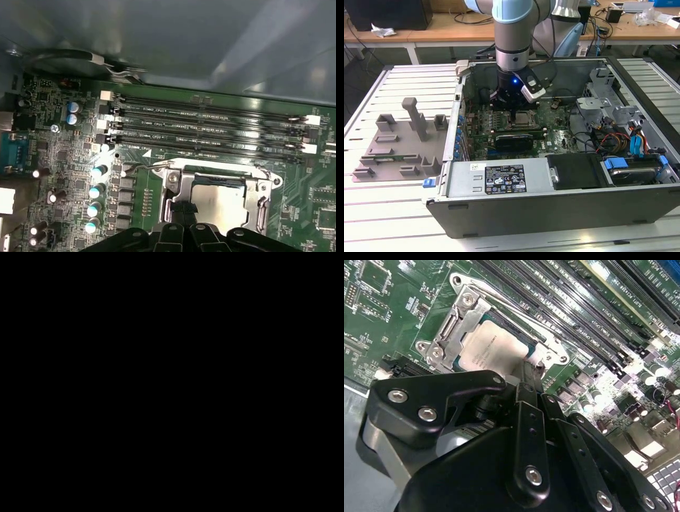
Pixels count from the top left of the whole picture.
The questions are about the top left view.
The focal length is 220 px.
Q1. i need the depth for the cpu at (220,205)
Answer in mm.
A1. 165

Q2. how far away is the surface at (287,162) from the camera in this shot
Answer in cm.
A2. 16.6

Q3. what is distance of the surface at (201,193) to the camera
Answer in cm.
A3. 16.5

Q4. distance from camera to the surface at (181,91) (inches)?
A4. 6.8

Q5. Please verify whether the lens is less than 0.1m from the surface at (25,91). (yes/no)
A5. No.

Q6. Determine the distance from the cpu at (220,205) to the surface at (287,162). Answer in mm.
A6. 62

